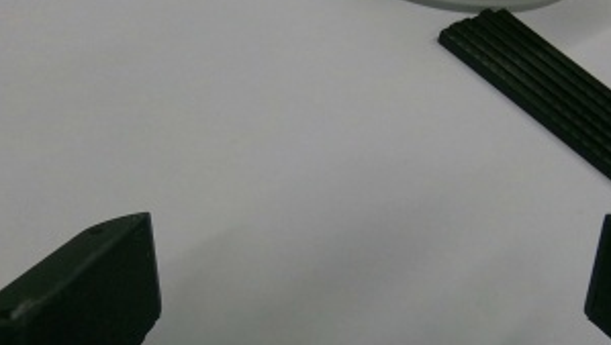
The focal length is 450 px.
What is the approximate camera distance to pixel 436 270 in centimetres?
13.7

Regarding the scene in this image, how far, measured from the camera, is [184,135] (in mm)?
169

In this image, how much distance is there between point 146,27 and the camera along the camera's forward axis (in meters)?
0.205

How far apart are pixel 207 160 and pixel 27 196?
60 millimetres

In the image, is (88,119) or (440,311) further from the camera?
(88,119)

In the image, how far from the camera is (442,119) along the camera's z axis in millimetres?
173

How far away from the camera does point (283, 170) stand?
0.160 meters

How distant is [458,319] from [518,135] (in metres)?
0.080

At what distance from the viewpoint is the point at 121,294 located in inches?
2.90

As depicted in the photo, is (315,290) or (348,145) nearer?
(315,290)

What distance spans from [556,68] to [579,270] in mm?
93

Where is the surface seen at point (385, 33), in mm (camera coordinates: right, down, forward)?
(37, -63, 203)

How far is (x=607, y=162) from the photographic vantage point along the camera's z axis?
0.158m

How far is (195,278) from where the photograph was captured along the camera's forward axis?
137mm

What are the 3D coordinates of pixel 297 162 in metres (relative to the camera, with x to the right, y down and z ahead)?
(-0.003, -0.004, 0.162)

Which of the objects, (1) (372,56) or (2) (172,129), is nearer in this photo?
(2) (172,129)

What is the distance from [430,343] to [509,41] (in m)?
0.140
